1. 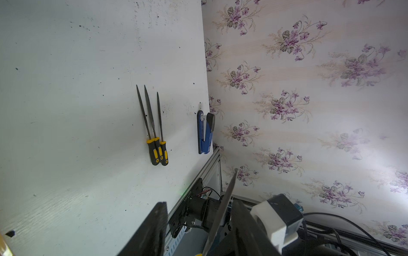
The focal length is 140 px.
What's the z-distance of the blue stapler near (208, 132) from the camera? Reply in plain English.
The blue stapler near (208, 132) sits about 54.1 centimetres away.
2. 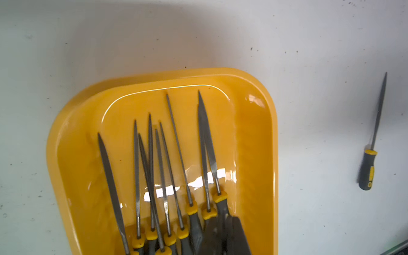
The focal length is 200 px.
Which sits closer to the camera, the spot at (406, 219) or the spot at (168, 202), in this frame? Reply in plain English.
Pretty sure it's the spot at (168, 202).
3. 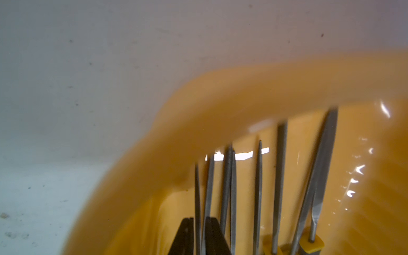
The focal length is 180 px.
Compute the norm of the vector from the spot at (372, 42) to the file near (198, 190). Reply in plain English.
My estimate is 11.9 centimetres.
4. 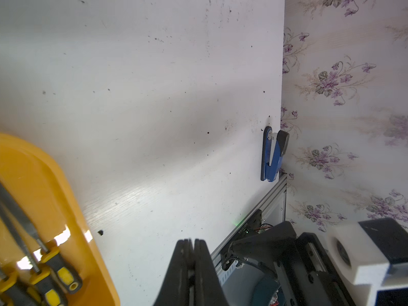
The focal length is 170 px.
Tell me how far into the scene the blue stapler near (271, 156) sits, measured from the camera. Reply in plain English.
Roughly 52.4 centimetres.
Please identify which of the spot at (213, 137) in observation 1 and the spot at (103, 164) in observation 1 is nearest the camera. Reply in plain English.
Looks like the spot at (103, 164) in observation 1.
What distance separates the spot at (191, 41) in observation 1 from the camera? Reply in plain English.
About 46.9 centimetres from the camera.
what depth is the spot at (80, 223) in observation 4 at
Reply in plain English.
Approximately 14.8 centimetres.
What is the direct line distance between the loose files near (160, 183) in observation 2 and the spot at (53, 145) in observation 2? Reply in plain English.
Estimated: 11.4 centimetres.
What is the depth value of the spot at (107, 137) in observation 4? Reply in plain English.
Somewhere near 21.2 centimetres.
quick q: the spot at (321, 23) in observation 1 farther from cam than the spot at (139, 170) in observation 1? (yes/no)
Yes
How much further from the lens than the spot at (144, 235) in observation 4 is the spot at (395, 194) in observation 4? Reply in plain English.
by 24.2 centimetres
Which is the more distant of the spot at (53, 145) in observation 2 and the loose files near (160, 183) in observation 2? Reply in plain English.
The loose files near (160, 183) in observation 2 lies farther out.
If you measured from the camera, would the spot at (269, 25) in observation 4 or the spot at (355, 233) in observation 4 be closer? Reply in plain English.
I'd say the spot at (355, 233) in observation 4.
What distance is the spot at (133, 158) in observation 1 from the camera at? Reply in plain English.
Maybe 30.7 centimetres.
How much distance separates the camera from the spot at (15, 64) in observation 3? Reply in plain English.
It's about 7.0 centimetres away.
